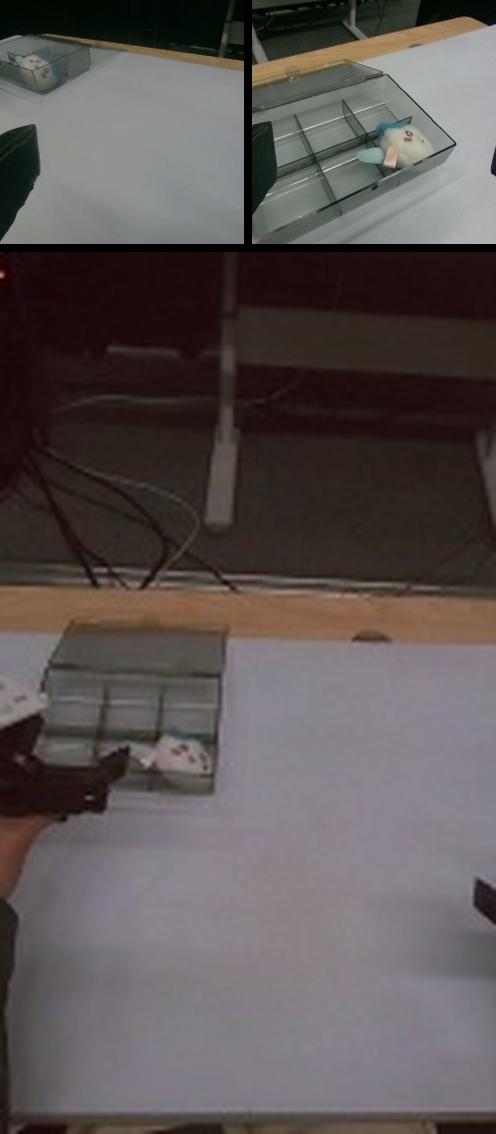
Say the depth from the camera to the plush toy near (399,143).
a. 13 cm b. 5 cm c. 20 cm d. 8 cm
c. 20 cm

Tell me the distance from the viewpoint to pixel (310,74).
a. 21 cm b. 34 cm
b. 34 cm

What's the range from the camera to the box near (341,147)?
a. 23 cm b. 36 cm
a. 23 cm

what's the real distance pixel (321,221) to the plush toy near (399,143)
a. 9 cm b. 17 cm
a. 9 cm

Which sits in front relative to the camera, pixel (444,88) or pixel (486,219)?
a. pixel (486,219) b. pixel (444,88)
a. pixel (486,219)

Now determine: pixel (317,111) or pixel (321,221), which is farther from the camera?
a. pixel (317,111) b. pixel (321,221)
a. pixel (317,111)

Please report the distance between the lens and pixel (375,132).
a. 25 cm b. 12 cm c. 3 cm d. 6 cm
a. 25 cm

